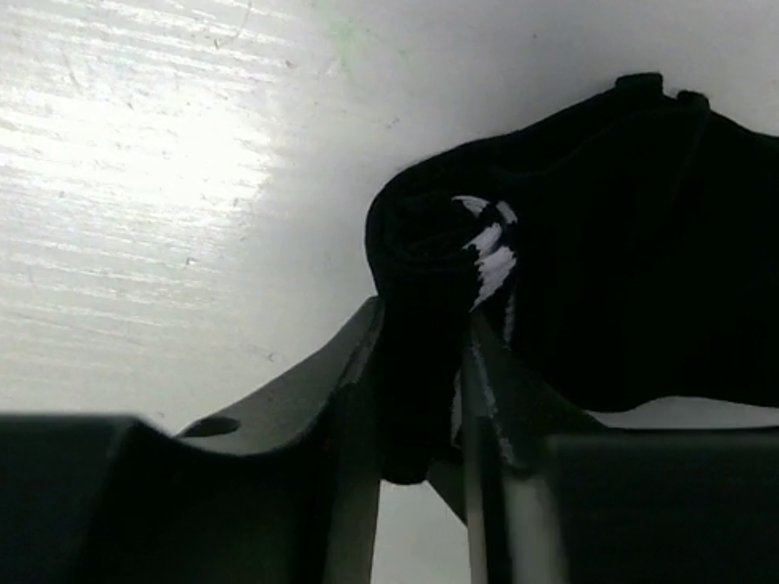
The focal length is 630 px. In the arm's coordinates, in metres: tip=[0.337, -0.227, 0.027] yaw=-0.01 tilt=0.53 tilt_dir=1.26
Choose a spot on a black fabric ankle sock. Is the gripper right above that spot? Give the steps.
Black fabric ankle sock: pixel (652, 248)
Spot straight below the gripper: (427, 314)
Gap right in the picture ≈ 0.060 m
Gap up in the picture ≈ 0.010 m
Picture right, in the arm's axes = (cos(yaw), sin(yaw)) = (cos(-0.01), sin(-0.01)) = (1.000, -0.010)
Picture up, in the arm's axes = (-sin(yaw), cos(yaw)) = (0.010, 1.000)
Move = gap right · picture right + gap up · picture up = 0.060 · (1.000, -0.010) + 0.010 · (0.010, 1.000) = (0.060, 0.009) m
Target = tip + move = (0.337, -0.227) + (0.060, 0.009) = (0.397, -0.218) m
Length of the move = √(0.060² + 0.009²) = 0.061 m
Lined up (within 0.02 m)? 0.061 ≥ 0.02, so no
